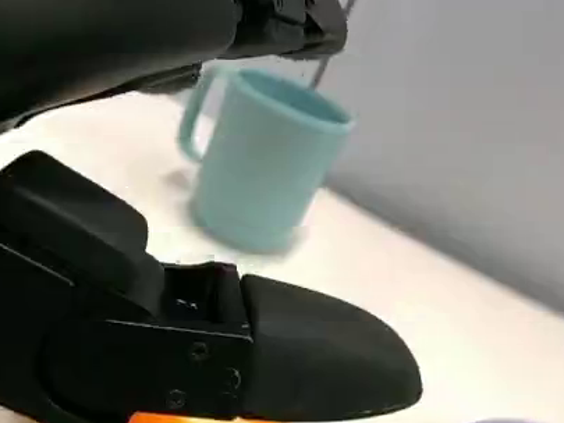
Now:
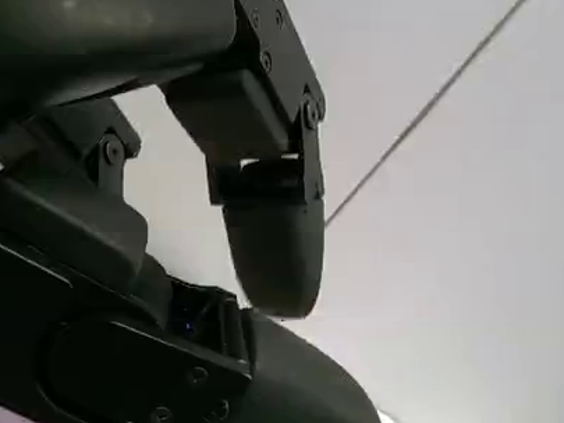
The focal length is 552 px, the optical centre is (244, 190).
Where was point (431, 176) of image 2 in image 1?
out of view
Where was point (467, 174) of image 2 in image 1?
out of view
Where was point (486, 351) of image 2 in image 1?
out of view
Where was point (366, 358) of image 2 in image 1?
out of view
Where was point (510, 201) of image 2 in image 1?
out of view
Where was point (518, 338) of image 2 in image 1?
out of view
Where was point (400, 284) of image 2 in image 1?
out of view
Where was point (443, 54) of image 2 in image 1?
out of view
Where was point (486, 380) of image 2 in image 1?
out of view
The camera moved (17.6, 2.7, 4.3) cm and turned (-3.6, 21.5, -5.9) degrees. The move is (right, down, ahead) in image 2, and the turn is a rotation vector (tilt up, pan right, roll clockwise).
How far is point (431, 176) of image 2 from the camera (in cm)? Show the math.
Same point in image 1: out of view, so can't triangulate
Depth: about 40.6 cm
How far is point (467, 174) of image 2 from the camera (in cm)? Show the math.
Same point in image 1: out of view, so can't triangulate
Depth: about 40.1 cm
